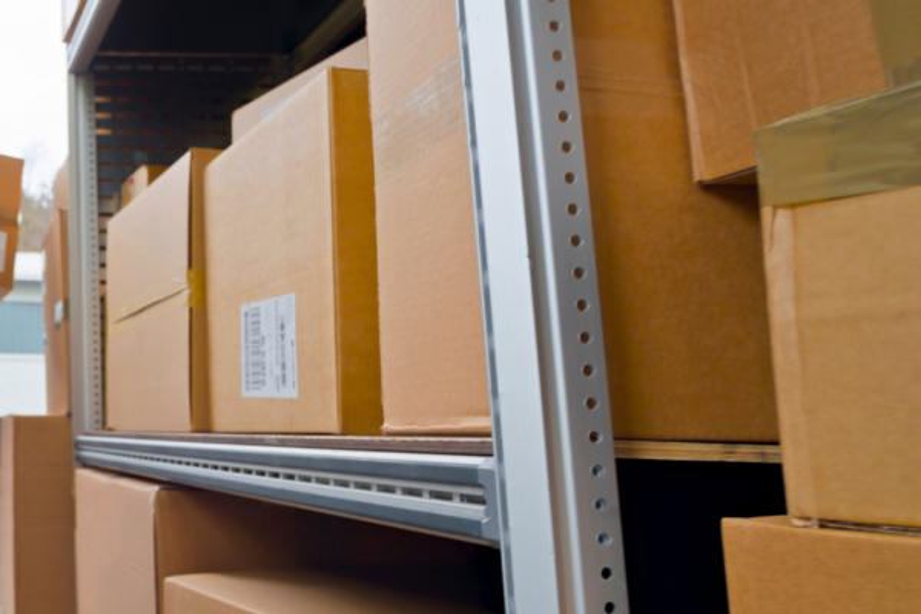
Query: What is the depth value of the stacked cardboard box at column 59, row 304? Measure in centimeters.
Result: Seen from the camera, the stacked cardboard box at column 59, row 304 lies at a depth of 250.9 centimeters.
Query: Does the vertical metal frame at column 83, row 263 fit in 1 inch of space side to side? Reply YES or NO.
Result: NO.
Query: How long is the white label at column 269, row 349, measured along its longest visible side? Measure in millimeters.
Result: The actual length of the white label at column 269, row 349 is close to 130 millimeters.
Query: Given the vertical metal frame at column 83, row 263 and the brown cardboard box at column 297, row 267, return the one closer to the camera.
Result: Depth-wise, of the vertical metal frame at column 83, row 263 and the brown cardboard box at column 297, row 267, the nearer is the brown cardboard box.
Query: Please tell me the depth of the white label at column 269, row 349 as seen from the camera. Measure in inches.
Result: The white label at column 269, row 349 sits 63.3 inches from the camera.
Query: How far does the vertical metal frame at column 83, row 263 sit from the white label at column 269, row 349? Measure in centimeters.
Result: As the crow flies, the white label at column 269, row 349 to the vertical metal frame at column 83, row 263 is 97.2 centimeters.
